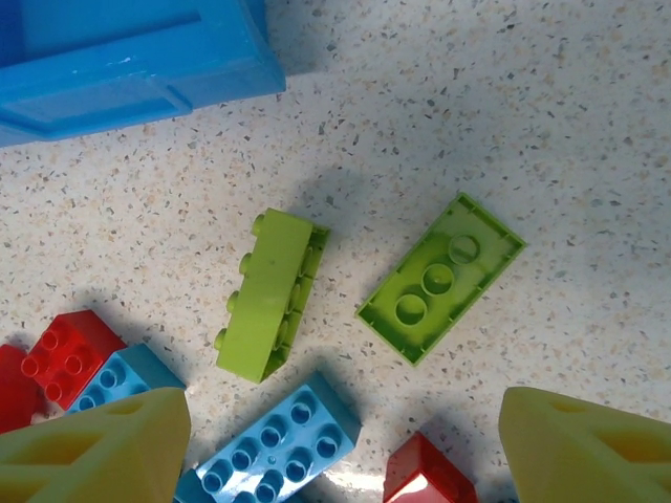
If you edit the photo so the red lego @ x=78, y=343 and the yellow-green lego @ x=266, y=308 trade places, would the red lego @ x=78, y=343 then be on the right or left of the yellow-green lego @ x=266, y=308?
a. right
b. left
a. right

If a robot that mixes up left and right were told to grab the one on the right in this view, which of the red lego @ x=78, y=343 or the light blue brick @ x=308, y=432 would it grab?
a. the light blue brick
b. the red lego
b. the red lego

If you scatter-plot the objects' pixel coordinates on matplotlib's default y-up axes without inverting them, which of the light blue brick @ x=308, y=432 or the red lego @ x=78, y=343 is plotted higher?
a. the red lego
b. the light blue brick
b. the light blue brick

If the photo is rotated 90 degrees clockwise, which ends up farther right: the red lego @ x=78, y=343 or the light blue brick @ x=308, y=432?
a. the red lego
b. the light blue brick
a. the red lego

